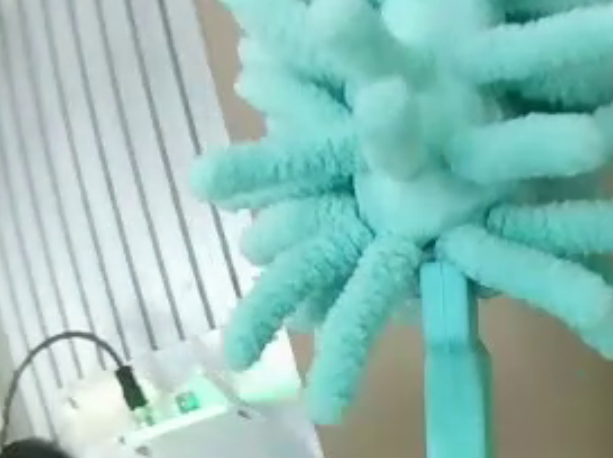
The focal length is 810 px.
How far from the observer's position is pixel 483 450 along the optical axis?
0.379ft

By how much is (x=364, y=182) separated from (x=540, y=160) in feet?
0.09

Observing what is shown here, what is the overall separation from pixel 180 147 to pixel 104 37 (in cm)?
11.8

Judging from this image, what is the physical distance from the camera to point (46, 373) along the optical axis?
650 millimetres

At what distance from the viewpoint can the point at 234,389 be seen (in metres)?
0.52

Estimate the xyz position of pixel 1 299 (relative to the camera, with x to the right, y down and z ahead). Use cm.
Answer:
(-26.9, 5.4, 68.0)

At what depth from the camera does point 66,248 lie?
62.8 cm

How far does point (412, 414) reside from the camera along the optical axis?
30.1 centimetres

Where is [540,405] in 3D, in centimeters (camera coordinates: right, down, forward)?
(8.2, 6.1, 27.1)

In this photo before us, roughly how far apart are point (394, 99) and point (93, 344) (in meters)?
0.55

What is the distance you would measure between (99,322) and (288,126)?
1.681 ft

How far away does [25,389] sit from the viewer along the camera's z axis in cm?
66.9

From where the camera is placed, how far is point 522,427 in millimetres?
276

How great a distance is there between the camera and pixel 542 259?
11.3 centimetres

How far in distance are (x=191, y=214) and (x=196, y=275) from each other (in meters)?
0.04

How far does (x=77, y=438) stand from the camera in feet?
2.01

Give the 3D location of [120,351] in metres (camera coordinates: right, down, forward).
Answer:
(-0.142, 0.089, 0.599)
